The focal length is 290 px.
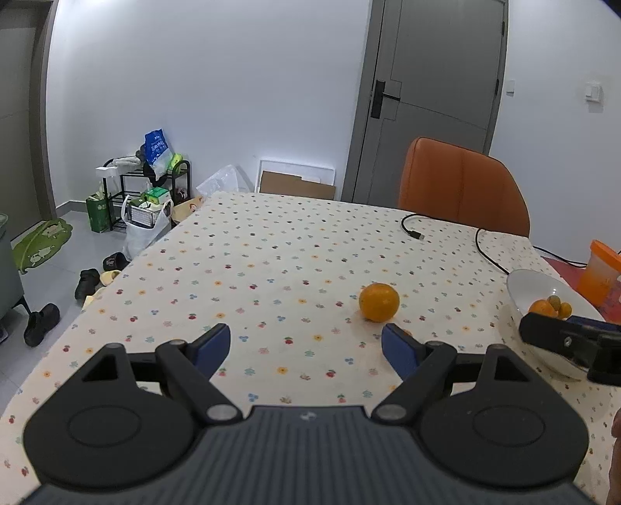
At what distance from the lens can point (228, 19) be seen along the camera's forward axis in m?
1.255

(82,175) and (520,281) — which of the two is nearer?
(520,281)

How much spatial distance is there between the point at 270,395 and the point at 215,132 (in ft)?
5.867

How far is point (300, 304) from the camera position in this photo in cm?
28.1

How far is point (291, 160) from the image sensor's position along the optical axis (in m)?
1.698

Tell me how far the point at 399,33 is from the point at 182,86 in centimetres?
137.5

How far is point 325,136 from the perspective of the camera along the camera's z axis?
1.609 m

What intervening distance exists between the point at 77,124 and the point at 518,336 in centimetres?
278.7

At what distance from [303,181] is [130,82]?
4.810 feet

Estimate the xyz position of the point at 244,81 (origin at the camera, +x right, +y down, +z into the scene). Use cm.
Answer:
(-37.9, -106.7, 146.7)

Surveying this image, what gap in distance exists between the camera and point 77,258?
1.468 meters

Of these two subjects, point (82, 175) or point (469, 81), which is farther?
point (82, 175)

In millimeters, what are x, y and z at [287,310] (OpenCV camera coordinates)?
(-20, 48, 271)

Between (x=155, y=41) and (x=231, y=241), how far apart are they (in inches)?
76.82

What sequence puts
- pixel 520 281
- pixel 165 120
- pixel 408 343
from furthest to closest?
1. pixel 165 120
2. pixel 520 281
3. pixel 408 343

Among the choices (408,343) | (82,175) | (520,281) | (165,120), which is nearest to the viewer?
(408,343)

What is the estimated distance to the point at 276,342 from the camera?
9.21 inches

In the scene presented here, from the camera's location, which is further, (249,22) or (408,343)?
(249,22)

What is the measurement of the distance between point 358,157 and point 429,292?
1472mm

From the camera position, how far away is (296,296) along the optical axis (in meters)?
0.292

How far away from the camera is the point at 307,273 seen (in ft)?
1.080

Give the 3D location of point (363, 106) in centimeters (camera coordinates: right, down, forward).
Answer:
(32.1, -88.4, 148.2)

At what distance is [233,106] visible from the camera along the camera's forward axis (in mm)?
1548
